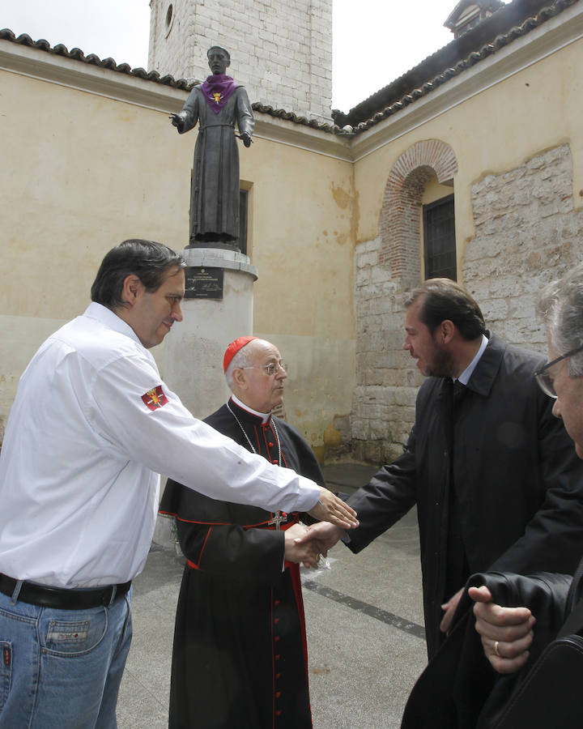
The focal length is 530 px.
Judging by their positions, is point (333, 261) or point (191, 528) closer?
point (191, 528)

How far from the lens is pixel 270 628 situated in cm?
205

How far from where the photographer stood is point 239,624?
2.03 metres

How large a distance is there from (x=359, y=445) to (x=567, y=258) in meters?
5.08

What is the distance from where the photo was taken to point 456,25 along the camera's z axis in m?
14.7

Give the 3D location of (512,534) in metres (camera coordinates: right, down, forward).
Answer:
(0.82, 0.62, 1.95)

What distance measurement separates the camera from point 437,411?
89.7 inches

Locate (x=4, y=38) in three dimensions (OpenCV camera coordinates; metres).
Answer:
(-4.31, -4.89, 7.96)

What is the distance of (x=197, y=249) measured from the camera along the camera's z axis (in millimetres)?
5297

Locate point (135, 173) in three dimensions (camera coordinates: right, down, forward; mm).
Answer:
(-2648, -3239, 9008)

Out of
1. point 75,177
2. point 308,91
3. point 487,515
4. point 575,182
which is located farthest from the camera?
point 308,91

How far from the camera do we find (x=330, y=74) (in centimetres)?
1372

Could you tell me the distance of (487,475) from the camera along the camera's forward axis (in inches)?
79.2

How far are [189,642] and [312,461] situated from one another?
96 centimetres

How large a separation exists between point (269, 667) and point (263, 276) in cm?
852

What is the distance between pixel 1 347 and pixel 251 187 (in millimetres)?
5171

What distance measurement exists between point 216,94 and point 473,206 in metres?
4.72

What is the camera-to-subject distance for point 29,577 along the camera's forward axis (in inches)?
53.9

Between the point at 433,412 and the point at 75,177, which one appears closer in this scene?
the point at 433,412

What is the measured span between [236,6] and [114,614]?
1474cm

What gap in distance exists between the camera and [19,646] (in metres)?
1.37

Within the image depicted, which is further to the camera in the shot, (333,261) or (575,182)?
(333,261)

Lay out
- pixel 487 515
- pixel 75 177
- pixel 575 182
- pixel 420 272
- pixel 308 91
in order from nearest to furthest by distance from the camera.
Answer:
pixel 487 515 < pixel 575 182 < pixel 75 177 < pixel 420 272 < pixel 308 91
